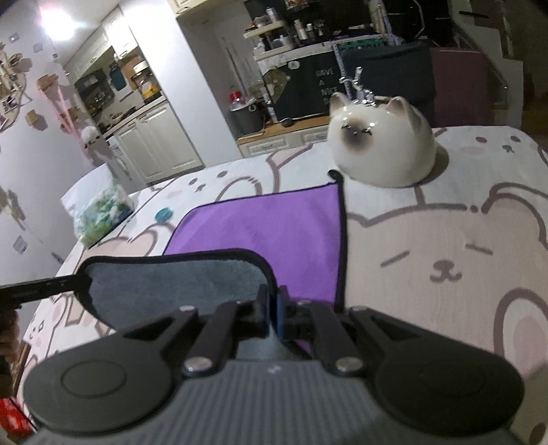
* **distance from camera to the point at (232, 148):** 2.211m.
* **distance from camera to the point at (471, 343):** 0.156m.
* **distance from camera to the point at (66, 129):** 0.799m.
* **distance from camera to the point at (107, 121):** 2.648m.
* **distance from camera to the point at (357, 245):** 0.283m.
